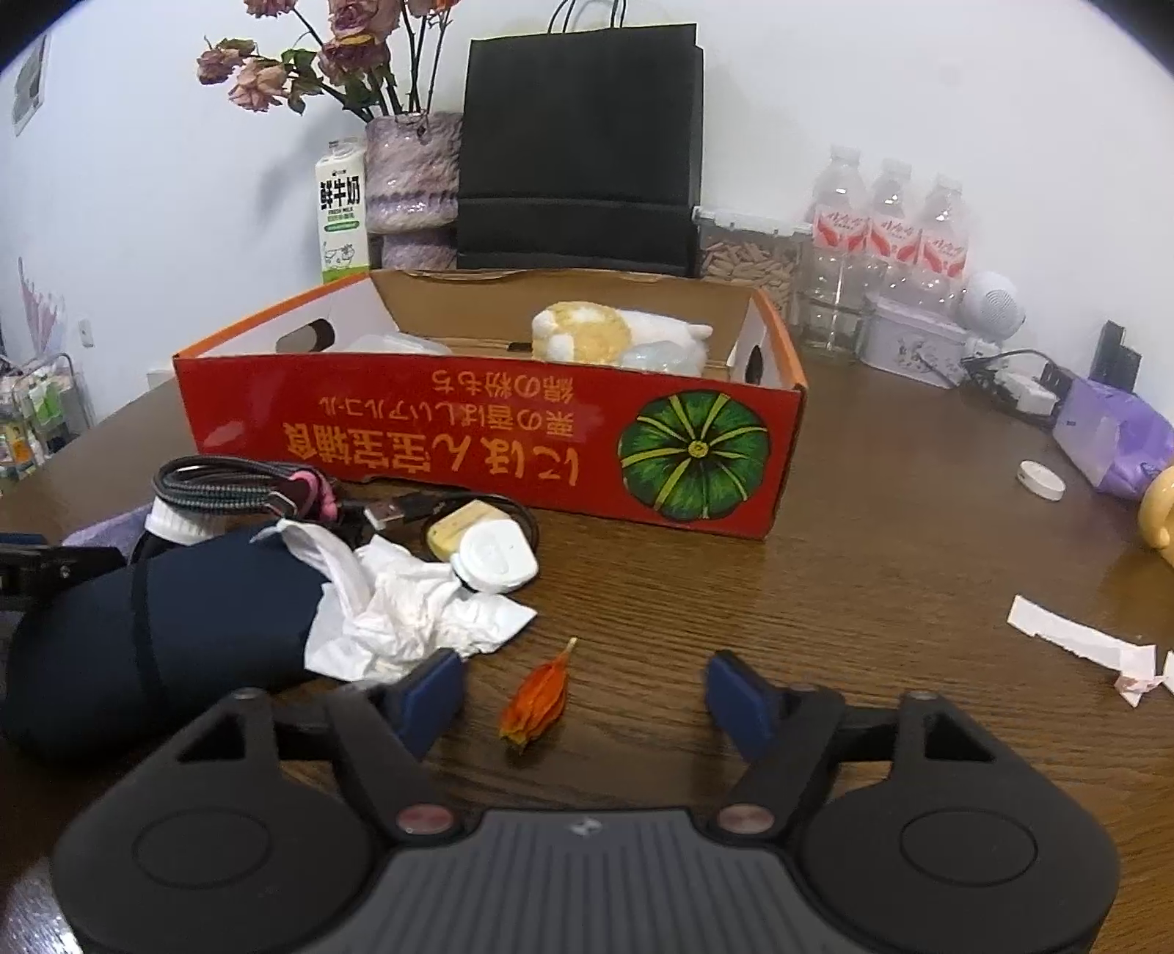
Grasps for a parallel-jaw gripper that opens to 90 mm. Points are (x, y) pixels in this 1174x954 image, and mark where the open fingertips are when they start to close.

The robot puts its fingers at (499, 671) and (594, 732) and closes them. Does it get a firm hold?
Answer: Yes

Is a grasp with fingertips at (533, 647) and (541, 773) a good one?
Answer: No

